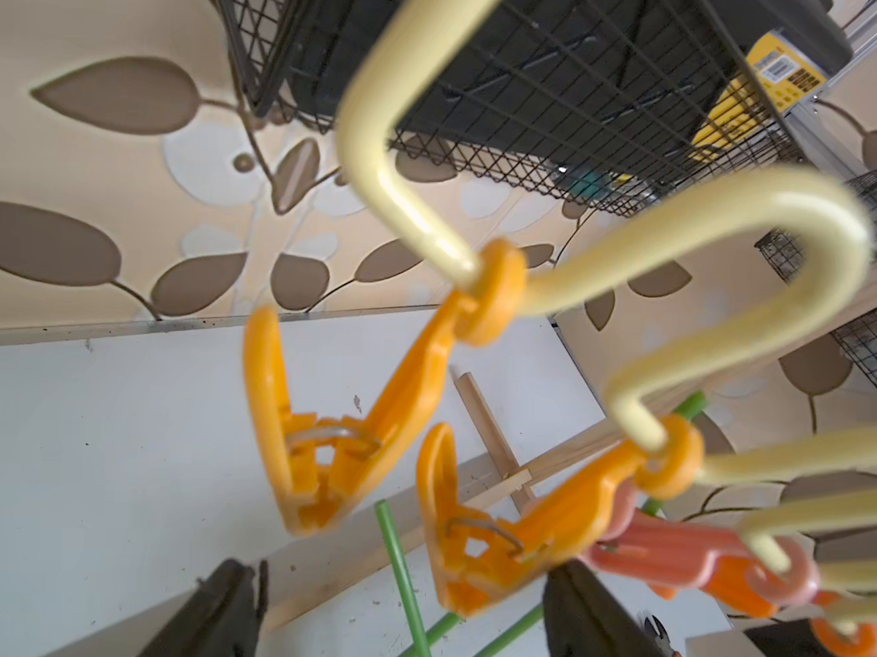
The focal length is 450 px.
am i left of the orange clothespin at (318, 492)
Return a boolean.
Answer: false
